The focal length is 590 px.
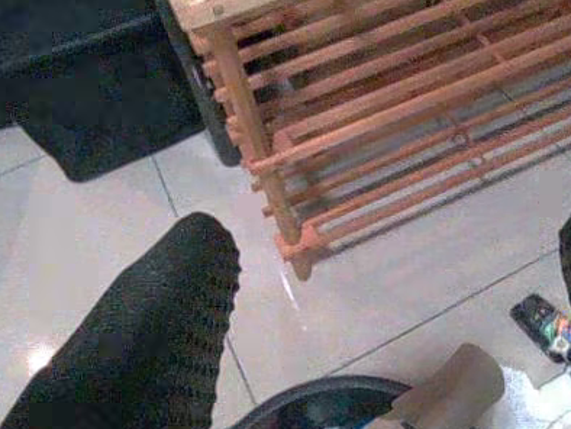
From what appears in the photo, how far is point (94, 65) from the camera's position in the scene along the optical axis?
2.447ft

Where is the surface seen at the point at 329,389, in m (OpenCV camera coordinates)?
(0.034, 0.133, 0.449)

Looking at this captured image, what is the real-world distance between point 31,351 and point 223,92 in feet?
1.392

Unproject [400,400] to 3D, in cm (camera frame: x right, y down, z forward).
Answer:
(8.3, 13.3, 41.8)

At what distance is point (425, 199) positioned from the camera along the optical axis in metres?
0.705

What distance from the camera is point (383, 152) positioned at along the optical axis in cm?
81.3

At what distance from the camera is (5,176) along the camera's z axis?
0.920 metres

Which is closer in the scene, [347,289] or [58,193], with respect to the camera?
[347,289]

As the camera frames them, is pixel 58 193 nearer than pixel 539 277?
No

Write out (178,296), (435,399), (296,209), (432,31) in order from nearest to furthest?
1. (178,296)
2. (435,399)
3. (432,31)
4. (296,209)

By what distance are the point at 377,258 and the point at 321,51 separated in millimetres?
283

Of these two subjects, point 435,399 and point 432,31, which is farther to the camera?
point 432,31

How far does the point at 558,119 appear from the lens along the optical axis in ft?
2.359

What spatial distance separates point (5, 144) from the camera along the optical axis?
951 mm

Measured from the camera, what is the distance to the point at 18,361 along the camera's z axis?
760 mm

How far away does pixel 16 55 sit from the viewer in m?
0.714

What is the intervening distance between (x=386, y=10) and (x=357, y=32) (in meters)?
0.040

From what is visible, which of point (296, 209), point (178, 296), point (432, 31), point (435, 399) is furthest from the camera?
point (296, 209)

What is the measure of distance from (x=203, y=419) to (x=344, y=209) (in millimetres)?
627

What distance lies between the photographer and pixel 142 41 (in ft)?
2.421

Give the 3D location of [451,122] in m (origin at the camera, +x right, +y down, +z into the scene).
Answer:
(0.236, -0.131, 0.814)

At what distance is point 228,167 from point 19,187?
12.12 inches

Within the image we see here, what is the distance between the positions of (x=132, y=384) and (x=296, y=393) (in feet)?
1.325
